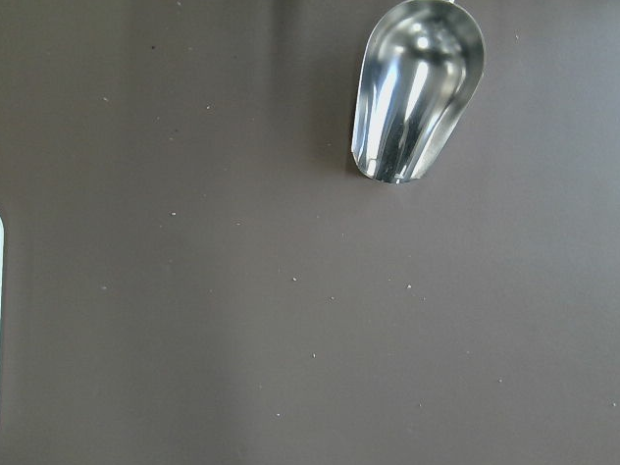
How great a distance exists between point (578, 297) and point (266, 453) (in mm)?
317

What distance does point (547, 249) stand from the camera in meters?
0.416

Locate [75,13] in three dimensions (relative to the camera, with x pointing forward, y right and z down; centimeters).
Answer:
(38.2, -19.9, -18.5)

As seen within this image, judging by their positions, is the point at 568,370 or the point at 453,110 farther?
the point at 568,370

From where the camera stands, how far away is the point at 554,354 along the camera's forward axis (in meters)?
0.418

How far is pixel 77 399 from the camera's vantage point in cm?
38.6

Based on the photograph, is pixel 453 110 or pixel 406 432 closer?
pixel 453 110

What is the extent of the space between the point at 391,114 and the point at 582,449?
357 millimetres

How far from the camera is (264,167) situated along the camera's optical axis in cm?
39.6

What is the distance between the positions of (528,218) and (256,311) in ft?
0.853

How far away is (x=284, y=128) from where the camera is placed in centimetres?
39.6

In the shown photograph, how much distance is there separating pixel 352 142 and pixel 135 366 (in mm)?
266

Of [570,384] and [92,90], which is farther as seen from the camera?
[570,384]

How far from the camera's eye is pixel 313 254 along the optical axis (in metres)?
0.400

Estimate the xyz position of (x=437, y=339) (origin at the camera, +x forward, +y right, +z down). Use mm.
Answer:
(409, 115, 97)

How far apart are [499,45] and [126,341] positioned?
0.422 meters

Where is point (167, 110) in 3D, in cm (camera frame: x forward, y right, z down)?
(38.9, -12.2, -10.5)

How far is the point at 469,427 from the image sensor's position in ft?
1.354

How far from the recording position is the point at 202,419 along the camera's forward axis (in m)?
0.394

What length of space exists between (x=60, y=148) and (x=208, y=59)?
0.146m

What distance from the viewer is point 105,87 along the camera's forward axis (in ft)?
1.261
